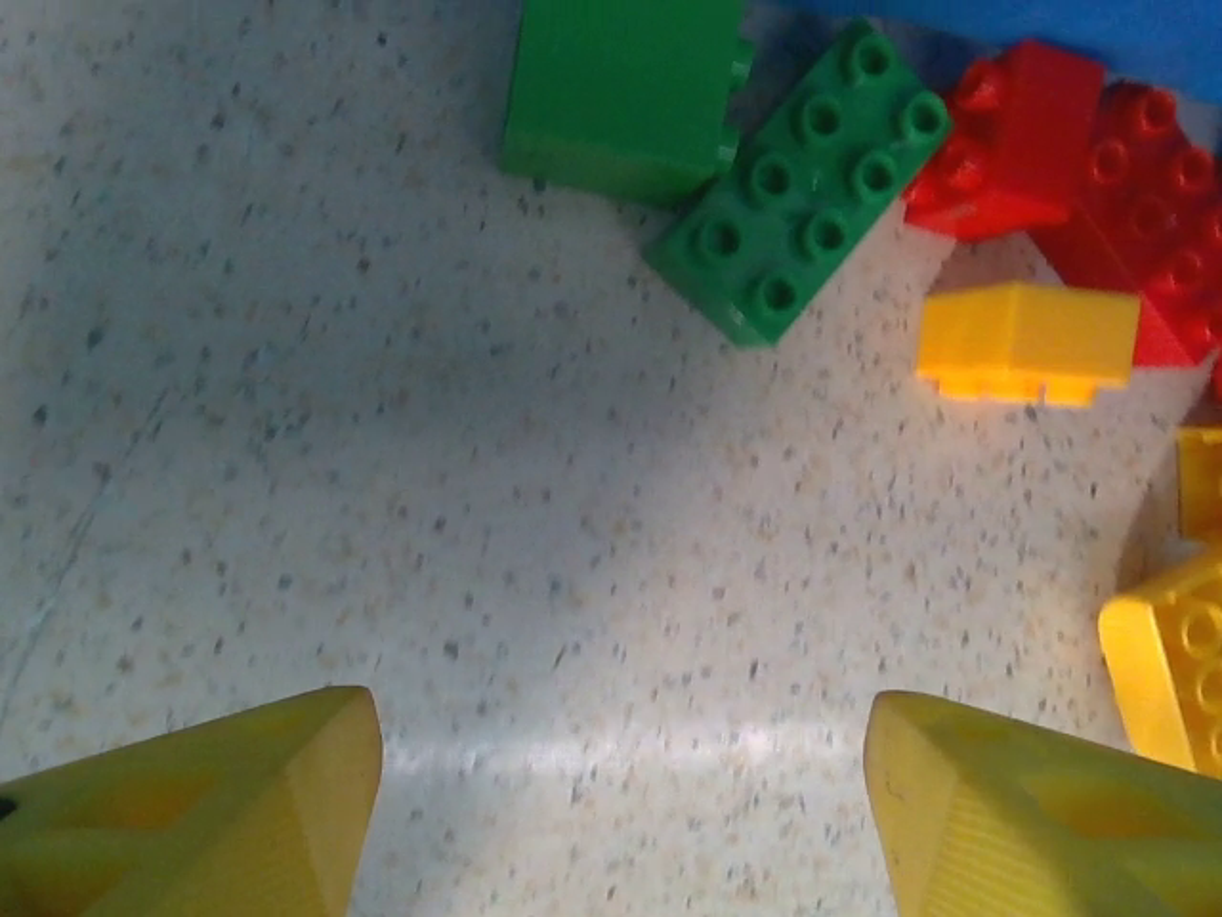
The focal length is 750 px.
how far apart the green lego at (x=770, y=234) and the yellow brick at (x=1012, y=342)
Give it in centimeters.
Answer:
Estimated: 5.5 cm.
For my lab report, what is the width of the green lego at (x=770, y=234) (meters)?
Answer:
I'd say 0.031 m.
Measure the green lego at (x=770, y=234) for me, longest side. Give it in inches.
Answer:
My estimate is 2.5 in.
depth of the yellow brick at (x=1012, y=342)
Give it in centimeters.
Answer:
The yellow brick at (x=1012, y=342) sits about 15.3 cm away.
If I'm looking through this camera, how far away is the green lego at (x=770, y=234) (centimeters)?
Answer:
I'd estimate 15.2 cm.
